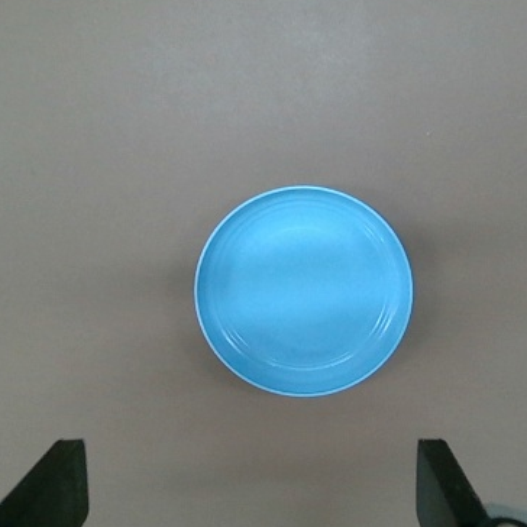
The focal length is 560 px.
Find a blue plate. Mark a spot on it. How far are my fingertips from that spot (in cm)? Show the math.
Where the fingertips would meet: at (253, 451), depth ≈ 16.4 cm
Blue plate: at (304, 277), depth ≈ 52.6 cm
Ahead = object depth − fingertip depth = 52.6 − 16.4 = 36.2 cm
Right of the fingertips ≈ 2.6 cm
Down from the fingertips ≈ -2.7 cm
Straight-line distance = √(ahead² + right² + down²) = √(36.2² + 2.6² + (-2.7)²) = 36.4 cm
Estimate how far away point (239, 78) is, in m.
0.499
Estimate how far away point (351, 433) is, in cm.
55.6
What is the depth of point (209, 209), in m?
0.520
